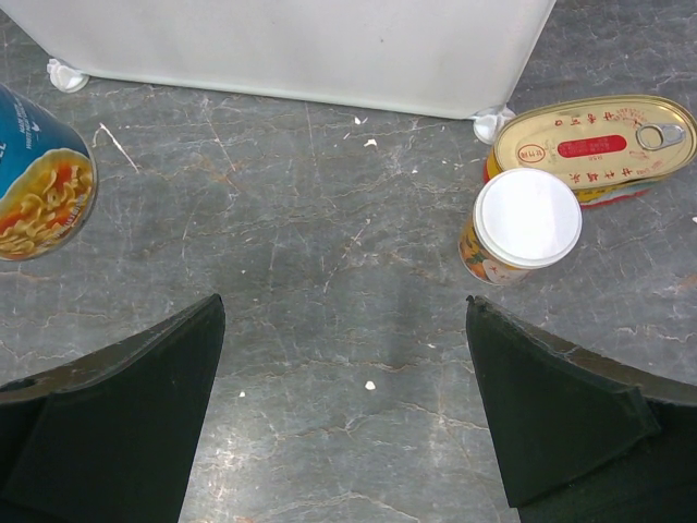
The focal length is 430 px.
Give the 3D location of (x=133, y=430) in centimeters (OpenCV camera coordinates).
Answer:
(-4.5, 3.5, 8.7)

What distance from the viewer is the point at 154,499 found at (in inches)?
3.80

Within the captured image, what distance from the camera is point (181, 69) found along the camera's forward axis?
0.367 meters

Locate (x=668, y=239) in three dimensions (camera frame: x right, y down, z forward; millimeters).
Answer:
(251, -19, 330)

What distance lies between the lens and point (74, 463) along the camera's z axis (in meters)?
0.069

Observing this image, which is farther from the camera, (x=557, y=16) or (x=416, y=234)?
(x=557, y=16)

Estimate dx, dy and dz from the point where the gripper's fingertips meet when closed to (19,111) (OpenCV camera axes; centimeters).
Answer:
(-14.3, -8.3, 3.5)

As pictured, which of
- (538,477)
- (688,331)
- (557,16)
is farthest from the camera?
(557,16)

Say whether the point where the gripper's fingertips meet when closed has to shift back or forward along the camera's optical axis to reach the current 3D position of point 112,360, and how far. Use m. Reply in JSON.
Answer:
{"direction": "back", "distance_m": 0.059}

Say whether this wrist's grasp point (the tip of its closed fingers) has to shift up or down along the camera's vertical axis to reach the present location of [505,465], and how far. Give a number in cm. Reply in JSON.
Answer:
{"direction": "down", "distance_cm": 3.8}

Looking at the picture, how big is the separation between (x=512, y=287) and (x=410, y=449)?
145 mm

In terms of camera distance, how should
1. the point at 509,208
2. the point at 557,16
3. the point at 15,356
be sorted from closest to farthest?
the point at 509,208, the point at 15,356, the point at 557,16

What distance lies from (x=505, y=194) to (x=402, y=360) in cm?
14.1

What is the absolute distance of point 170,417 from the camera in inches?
4.14

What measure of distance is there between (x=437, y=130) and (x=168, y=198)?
0.242m

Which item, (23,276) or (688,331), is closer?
(688,331)

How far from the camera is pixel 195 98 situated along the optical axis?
39.4 centimetres

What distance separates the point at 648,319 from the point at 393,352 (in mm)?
193

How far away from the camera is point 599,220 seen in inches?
13.30

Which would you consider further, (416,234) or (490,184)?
(416,234)

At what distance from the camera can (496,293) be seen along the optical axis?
33.0 centimetres

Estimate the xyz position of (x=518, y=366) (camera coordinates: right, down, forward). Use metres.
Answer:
(0.042, 0.026, 0.105)

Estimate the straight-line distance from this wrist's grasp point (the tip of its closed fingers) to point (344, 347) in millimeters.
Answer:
185

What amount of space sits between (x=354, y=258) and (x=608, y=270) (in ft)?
0.649

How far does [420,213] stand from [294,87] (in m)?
0.153

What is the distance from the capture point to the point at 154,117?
39.3 centimetres

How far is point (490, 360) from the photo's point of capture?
12.5 cm
